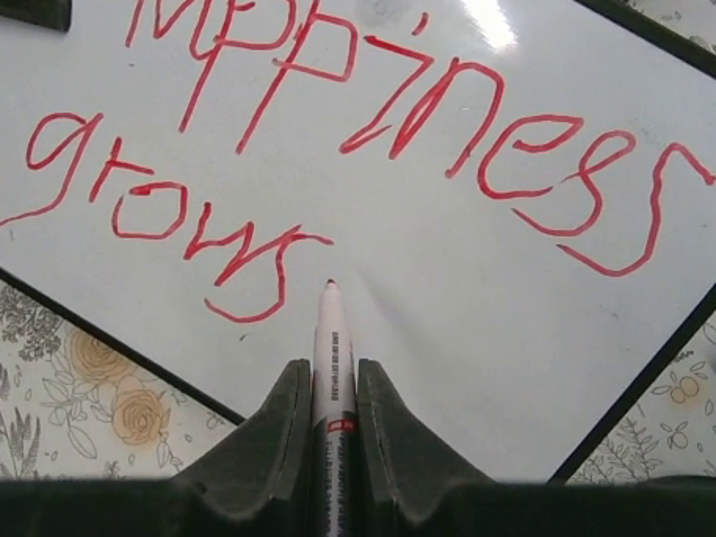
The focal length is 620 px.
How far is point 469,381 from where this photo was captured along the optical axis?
0.777 feet

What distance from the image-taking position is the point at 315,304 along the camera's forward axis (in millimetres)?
243

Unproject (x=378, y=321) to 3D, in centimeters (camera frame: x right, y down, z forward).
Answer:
(0.8, 2.1, 23.8)

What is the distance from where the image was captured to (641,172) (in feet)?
0.675

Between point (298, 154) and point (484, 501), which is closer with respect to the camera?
point (484, 501)

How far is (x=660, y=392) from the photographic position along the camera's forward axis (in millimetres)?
276

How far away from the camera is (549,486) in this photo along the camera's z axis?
3.4cm

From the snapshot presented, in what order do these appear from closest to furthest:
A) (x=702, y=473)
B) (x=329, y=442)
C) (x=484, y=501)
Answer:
(x=484, y=501), (x=329, y=442), (x=702, y=473)

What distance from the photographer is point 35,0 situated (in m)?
0.227

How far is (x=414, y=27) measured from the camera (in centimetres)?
20.9

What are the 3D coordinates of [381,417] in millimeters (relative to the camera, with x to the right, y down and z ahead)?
(4, 25, 102)

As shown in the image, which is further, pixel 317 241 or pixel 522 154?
pixel 317 241

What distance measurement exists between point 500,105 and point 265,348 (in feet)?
0.426

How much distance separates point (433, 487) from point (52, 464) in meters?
0.279

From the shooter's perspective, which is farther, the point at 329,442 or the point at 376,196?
the point at 376,196

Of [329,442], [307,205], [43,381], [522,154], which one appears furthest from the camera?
[43,381]

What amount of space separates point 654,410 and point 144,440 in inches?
9.33

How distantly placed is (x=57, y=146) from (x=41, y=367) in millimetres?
123

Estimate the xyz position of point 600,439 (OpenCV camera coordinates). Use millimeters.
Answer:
(92, 65, 233)

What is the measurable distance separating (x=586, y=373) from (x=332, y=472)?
0.522 feet

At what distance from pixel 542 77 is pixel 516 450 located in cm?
13.8

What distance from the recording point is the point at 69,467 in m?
0.292

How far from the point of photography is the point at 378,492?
0.070 meters
